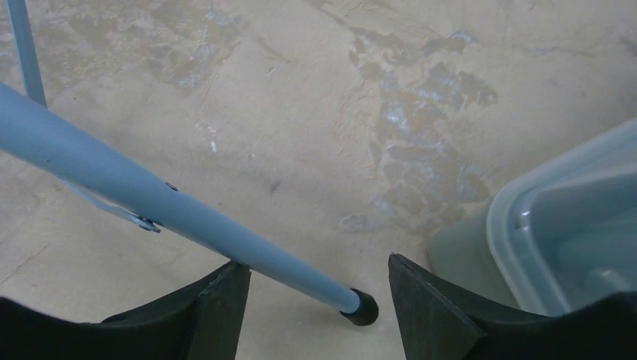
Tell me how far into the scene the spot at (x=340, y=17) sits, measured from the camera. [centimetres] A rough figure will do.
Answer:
about 27 centimetres
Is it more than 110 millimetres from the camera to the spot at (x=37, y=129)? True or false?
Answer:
false
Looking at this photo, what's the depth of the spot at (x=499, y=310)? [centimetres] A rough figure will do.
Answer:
about 7 centimetres
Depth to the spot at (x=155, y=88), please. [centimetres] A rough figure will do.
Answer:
about 24 centimetres
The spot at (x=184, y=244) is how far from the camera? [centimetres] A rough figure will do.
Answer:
about 21 centimetres
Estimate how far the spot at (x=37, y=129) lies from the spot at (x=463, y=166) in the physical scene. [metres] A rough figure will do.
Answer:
about 0.24 metres
